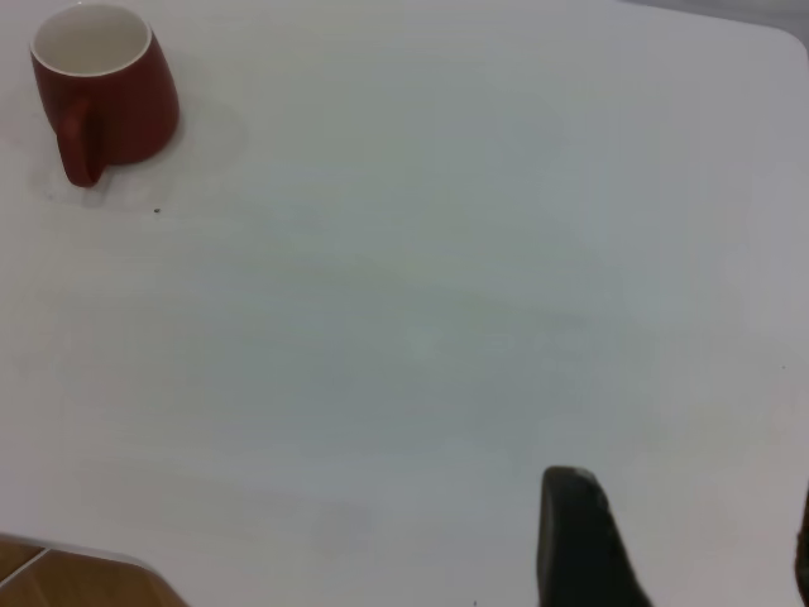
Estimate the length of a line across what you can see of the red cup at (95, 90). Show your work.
Real size ≈ 8.9 cm
Endpoints: (44, 108), (167, 67)
Apparent size = √((167 − 44)² + (108 − 67)²) = 130 px
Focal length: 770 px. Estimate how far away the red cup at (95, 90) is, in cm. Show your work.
Depth = focal length × real size ÷ apparent size = 770 × 8.9 ÷ 130 = 52.7 cm
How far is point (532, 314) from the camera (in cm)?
52.5
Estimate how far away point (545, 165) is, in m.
0.59
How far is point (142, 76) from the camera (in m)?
0.53
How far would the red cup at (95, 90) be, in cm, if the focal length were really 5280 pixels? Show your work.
Depth = focal length × real size ÷ apparent size = 5280 × 8.9 ÷ 130 = 361.5 cm
